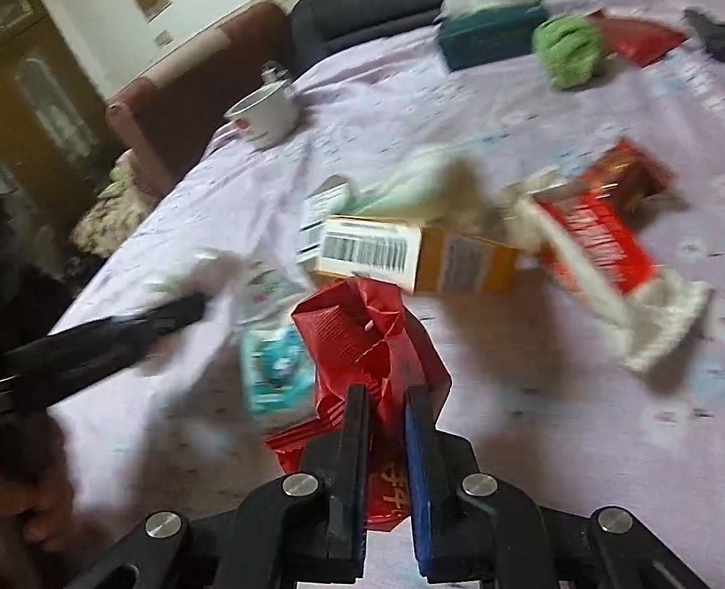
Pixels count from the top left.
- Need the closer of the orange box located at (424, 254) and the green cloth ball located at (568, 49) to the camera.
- It looks like the orange box is nearer.
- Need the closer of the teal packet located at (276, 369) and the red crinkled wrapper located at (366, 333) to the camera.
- It looks like the red crinkled wrapper is nearer.
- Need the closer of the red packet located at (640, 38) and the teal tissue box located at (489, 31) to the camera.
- It looks like the red packet is nearer.
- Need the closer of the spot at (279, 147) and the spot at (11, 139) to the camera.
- It looks like the spot at (279, 147) is nearer.
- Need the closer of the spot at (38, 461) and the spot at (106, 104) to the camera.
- It looks like the spot at (38, 461) is nearer.
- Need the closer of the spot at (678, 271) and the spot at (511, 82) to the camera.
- It looks like the spot at (678, 271) is nearer.
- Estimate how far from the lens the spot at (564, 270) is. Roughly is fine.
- Somewhere near 188mm.
